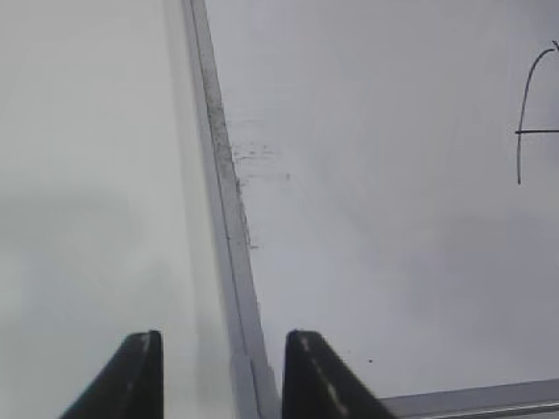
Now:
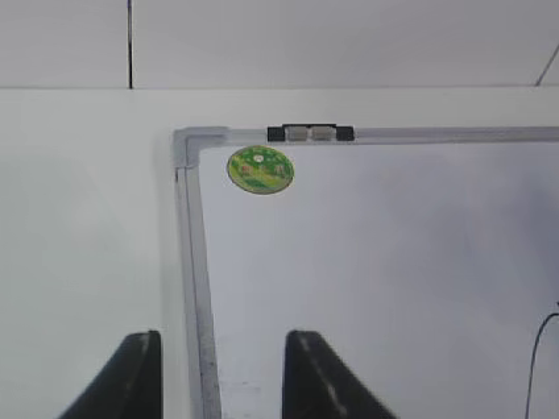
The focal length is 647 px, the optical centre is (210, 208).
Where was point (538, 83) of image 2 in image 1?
out of view
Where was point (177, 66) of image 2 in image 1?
out of view
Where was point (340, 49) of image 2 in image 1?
out of view
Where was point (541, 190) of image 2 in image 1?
out of view
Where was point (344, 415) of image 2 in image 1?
on the gripper
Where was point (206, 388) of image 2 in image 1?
[214, 126]
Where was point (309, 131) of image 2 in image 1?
out of view
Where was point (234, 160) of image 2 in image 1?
out of view
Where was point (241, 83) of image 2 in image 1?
out of view
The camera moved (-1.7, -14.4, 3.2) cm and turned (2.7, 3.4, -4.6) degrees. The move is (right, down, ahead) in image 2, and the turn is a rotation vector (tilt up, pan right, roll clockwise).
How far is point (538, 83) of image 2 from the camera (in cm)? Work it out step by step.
Same point in image 1: out of view, so can't triangulate
Estimated depth ≈ 62.5 cm
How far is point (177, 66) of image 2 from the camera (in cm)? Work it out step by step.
Same point in image 1: out of view, so can't triangulate
Estimated depth ≈ 56.5 cm
